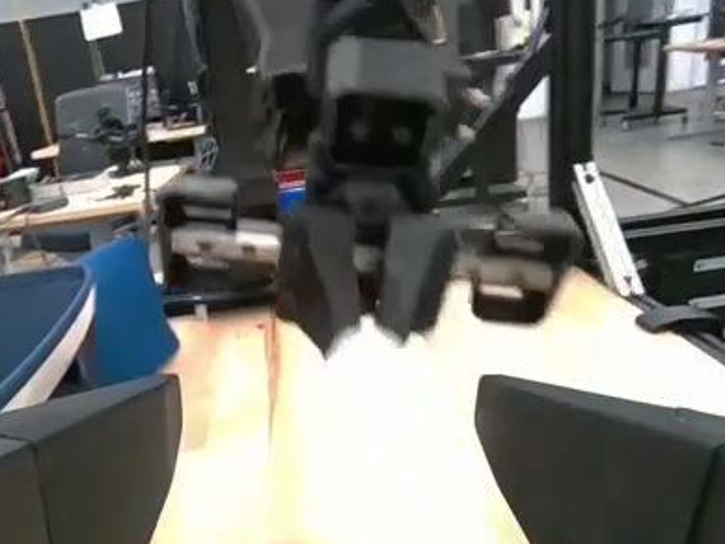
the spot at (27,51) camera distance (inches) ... 170.7
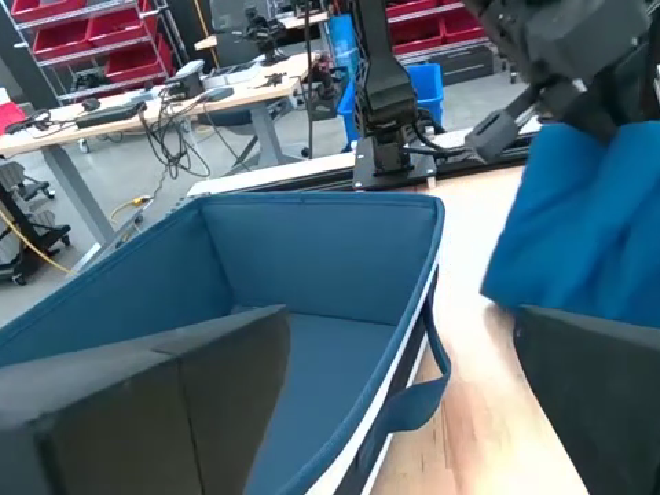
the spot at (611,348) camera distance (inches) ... 2.8
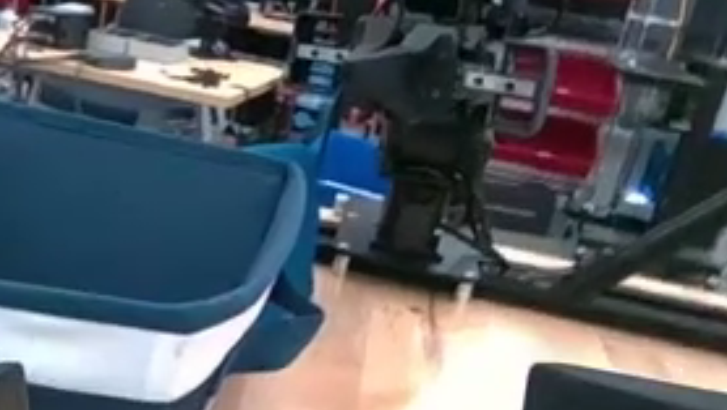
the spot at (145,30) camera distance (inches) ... 102.7
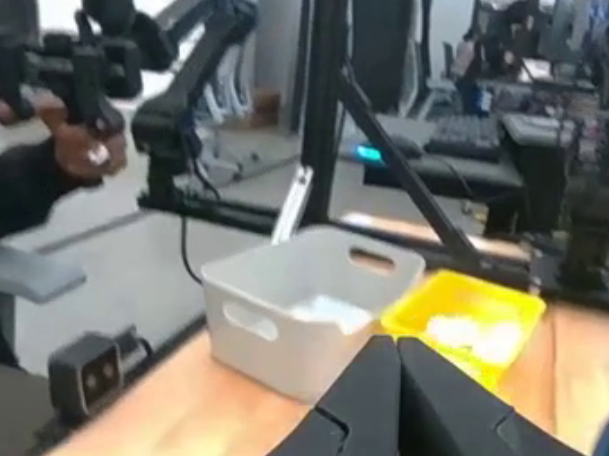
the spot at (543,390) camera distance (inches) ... 20.0
